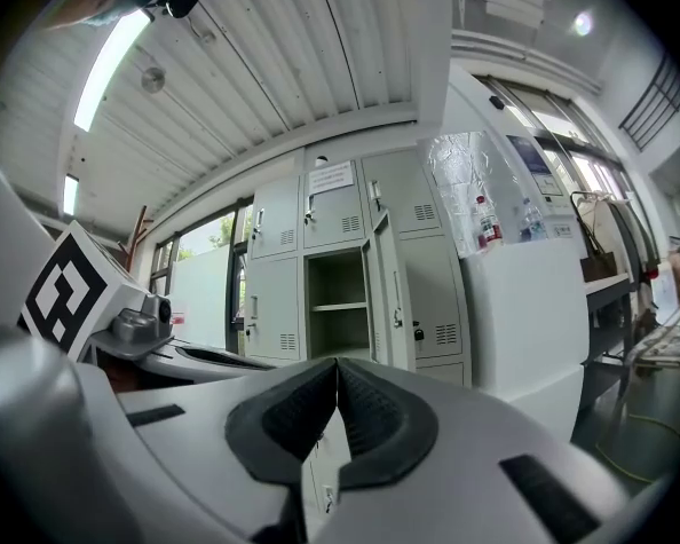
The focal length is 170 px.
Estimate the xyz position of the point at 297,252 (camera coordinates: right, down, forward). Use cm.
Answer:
(-18.3, -8.3, 72.2)

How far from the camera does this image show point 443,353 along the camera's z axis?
19.45 inches

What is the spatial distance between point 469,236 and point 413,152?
0.455 metres

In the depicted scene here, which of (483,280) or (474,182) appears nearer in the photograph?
(483,280)

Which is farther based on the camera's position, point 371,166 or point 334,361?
point 371,166

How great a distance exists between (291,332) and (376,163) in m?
0.831

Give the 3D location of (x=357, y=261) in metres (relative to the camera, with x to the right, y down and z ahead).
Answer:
(0.092, -0.053, 0.886)

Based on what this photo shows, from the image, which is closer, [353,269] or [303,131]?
[353,269]

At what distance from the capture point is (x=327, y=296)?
39.58 inches

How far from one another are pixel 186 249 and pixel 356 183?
9.768 ft

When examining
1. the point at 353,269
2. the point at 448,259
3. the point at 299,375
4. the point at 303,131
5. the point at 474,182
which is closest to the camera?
the point at 299,375

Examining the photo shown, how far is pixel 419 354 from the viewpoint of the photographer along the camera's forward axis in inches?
20.27

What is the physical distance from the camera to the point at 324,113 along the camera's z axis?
1.328 m

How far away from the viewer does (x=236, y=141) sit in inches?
56.49

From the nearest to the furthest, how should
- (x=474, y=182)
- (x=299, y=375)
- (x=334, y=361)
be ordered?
(x=299, y=375) → (x=334, y=361) → (x=474, y=182)

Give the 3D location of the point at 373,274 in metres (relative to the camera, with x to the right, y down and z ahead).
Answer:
(0.112, 0.008, 0.565)

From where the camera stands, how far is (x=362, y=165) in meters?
0.734

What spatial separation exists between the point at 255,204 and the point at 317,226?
0.434m

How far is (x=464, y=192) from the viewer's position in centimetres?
62.7

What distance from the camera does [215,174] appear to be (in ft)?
5.418

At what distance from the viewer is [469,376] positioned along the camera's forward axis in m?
0.451

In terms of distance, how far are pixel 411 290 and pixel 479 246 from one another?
1.156ft

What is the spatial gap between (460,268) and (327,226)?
0.553m
